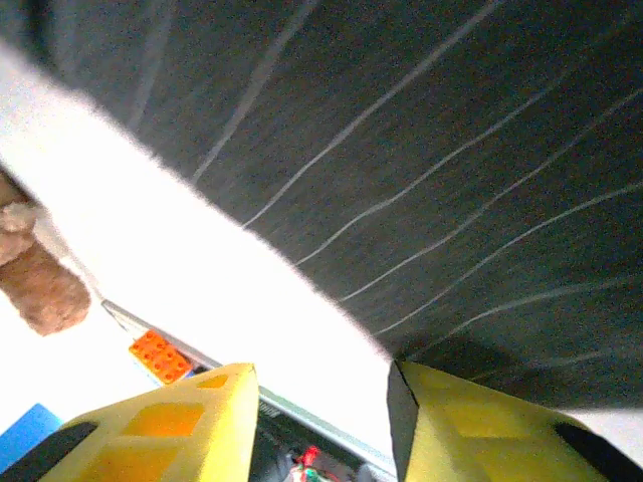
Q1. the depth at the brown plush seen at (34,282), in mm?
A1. About 351 mm

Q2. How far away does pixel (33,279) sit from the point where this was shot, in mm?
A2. About 351 mm

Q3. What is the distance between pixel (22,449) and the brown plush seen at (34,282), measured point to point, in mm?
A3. About 255 mm

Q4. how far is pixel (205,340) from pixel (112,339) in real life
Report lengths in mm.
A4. About 323 mm

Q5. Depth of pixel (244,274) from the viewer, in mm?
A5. About 164 mm

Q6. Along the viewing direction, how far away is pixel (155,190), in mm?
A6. About 162 mm

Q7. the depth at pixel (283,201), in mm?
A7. About 107 mm

